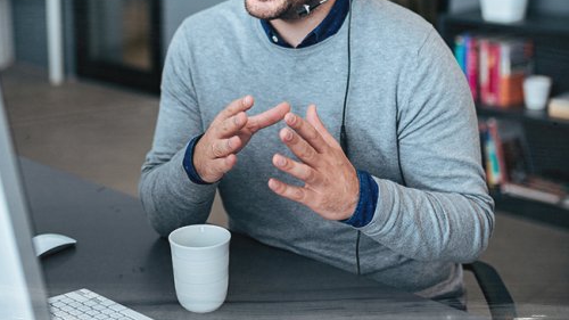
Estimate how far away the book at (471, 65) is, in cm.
458.2
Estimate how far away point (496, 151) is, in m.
4.61
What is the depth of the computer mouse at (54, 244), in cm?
206.9
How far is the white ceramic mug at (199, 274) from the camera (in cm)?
184.4
